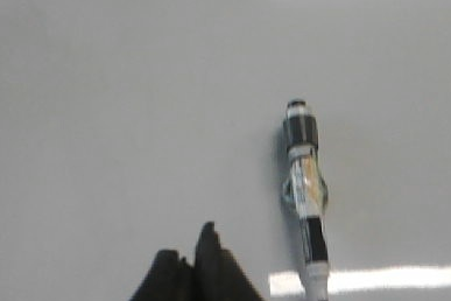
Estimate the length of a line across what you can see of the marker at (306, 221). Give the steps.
Physical size ≈ 12.8 cm
Edge pixels: (303, 100), (308, 294)
Size in the image = sqrt((308 - 303)^2 + (294 - 100)^2) = 194 px
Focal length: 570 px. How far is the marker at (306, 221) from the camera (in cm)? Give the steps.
Distance = focal length * physical size / size in the image = 570 * 12.8 / 194 = 37.6 cm
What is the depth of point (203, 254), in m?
0.12
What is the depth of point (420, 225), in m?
0.38
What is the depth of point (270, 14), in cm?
42.9
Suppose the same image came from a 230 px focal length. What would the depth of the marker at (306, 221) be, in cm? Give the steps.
Distance = focal length * physical size / size in the image = 230 * 12.8 / 194 = 15.2 cm
